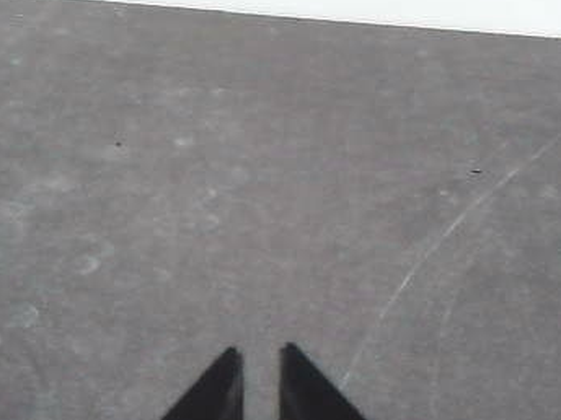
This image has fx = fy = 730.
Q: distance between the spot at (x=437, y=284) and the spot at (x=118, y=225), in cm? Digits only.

16.5

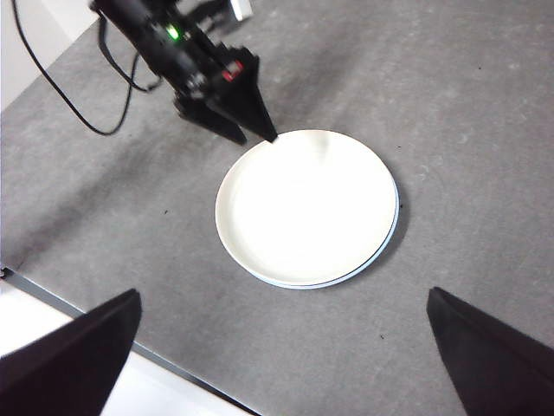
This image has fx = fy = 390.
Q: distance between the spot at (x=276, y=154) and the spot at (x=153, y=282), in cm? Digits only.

21.6

